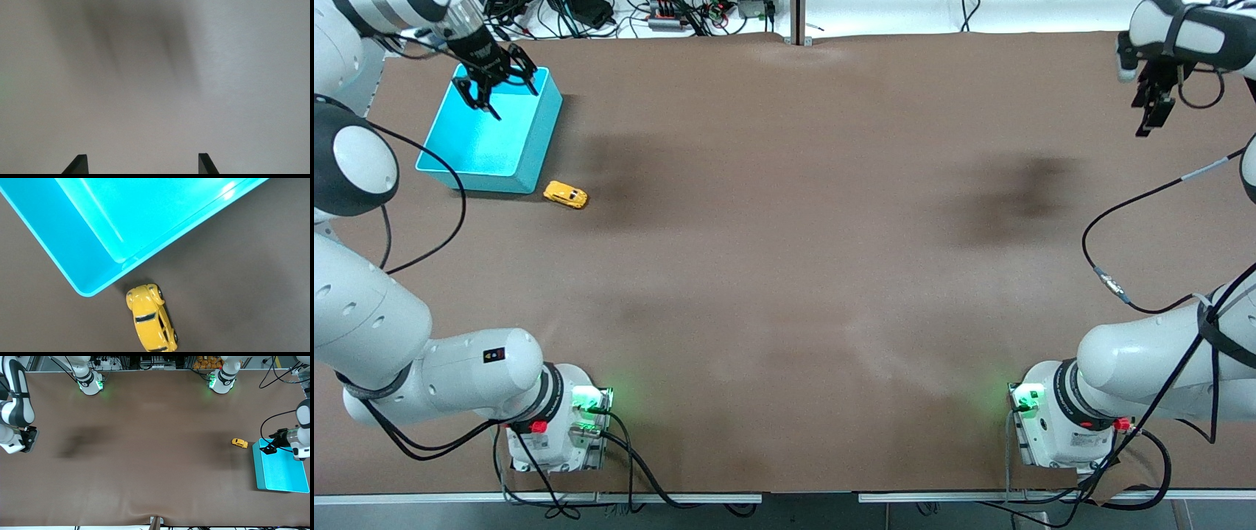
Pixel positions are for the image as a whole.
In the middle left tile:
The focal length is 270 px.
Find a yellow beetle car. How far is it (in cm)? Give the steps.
Pixel: (152, 320)
Edge pixels: (134, 327), (167, 315)
Size in pixels = √((167 - 134)² + (327 - 315)²) = 35 px
True size ≈ 4.7 cm
Depth = focal length × true size / size in pixels = 270 × 4.7 / 35 = 36.3 cm
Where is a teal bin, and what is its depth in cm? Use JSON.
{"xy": [164, 190], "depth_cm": 33.1}
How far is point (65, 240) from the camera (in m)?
0.290
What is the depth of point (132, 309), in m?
0.370
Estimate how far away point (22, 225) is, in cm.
36.7
